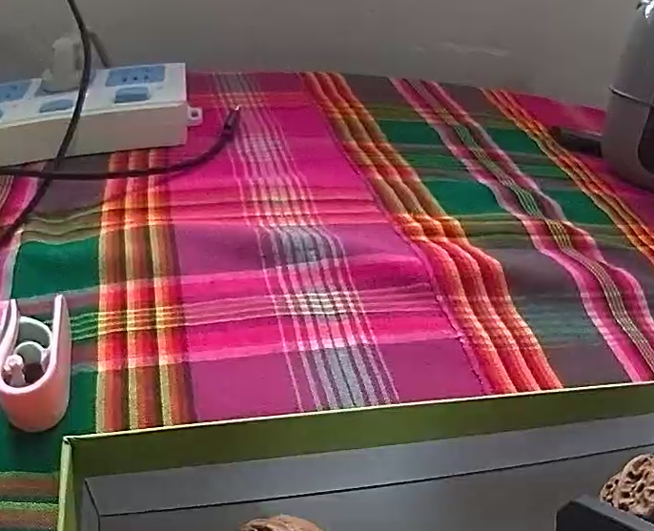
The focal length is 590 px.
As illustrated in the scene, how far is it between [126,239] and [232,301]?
2.21 inches

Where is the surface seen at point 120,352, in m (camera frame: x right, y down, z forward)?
(-0.068, 0.027, 0.183)

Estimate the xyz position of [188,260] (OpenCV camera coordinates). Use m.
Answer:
(-0.053, -0.003, 0.223)

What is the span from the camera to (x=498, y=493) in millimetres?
156

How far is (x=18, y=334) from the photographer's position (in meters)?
0.168

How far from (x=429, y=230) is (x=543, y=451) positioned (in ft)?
0.412

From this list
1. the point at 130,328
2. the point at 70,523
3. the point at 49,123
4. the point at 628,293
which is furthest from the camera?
the point at 49,123

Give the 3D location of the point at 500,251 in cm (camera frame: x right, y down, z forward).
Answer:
(7.9, -0.9, 26.0)

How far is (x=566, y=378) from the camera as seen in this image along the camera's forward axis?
0.203 metres

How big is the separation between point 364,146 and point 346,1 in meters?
0.215

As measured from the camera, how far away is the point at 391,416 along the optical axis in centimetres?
13.6

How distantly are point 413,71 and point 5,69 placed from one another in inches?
13.79

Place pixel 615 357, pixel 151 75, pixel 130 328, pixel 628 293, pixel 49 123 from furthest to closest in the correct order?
pixel 151 75, pixel 49 123, pixel 628 293, pixel 615 357, pixel 130 328

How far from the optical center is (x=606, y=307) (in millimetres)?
242

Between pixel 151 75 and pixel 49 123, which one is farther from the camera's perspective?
pixel 151 75

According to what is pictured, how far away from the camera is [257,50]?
1.570ft

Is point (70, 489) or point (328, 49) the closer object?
point (70, 489)

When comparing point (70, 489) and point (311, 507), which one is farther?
point (311, 507)

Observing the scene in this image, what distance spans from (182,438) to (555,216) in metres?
0.246

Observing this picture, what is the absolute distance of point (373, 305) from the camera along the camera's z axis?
218 millimetres

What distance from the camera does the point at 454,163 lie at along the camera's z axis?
331 millimetres

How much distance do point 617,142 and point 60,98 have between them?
33.7 centimetres

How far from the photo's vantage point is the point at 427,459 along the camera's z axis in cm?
14.9
